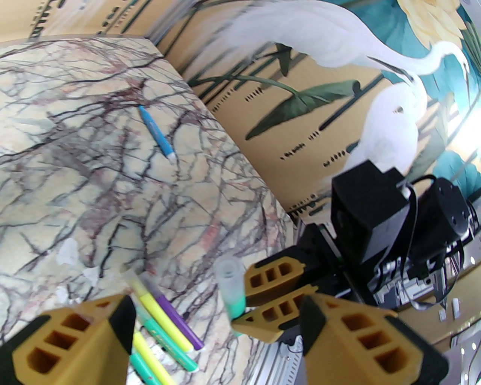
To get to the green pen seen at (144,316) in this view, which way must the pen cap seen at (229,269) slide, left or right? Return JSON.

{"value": "left"}

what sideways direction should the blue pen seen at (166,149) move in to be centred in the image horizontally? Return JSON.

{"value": "right"}

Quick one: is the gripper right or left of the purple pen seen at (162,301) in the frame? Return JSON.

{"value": "right"}

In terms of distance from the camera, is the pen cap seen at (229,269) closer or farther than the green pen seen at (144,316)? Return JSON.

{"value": "closer"}

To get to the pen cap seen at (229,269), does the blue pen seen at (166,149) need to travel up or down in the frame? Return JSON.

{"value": "down"}

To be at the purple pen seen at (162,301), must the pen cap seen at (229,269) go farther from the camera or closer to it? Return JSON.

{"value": "farther"}

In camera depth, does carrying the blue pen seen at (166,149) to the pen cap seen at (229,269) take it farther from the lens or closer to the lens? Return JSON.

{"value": "closer"}

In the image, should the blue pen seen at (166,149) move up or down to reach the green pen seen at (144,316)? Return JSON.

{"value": "down"}

